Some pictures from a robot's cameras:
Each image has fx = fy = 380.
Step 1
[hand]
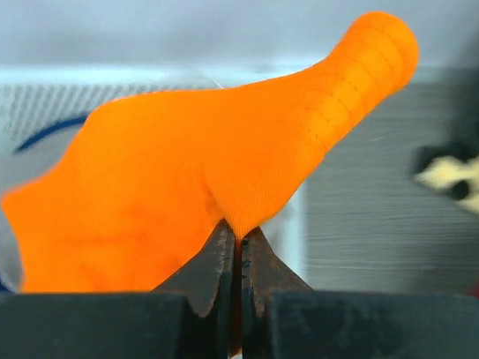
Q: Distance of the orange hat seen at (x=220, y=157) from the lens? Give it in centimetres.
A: 13.6
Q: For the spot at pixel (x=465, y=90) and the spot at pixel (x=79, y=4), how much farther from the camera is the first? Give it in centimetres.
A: 7.2
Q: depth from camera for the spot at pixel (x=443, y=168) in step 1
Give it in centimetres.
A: 38.5
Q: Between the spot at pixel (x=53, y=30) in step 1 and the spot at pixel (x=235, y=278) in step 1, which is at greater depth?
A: spot at pixel (x=53, y=30) in step 1
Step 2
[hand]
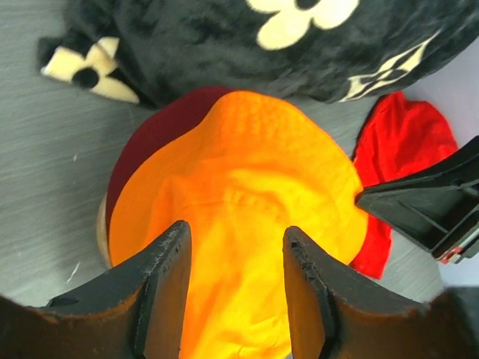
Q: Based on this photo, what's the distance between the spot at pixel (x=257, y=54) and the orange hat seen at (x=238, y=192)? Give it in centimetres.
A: 19.4
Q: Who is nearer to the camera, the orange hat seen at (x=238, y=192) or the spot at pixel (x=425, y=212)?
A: orange hat seen at (x=238, y=192)
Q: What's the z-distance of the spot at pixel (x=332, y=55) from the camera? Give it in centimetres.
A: 40.5
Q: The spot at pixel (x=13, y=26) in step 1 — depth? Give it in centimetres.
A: 39.6
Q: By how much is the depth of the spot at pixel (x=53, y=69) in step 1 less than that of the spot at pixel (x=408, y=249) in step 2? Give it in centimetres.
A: 41.2
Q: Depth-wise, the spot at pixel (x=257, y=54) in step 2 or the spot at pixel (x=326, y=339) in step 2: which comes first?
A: spot at pixel (x=326, y=339) in step 2
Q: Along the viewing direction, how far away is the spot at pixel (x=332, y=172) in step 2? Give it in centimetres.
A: 30.5
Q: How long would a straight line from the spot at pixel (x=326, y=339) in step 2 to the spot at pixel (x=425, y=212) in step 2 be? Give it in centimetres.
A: 29.2
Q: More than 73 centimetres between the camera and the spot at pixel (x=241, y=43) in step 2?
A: Nope.
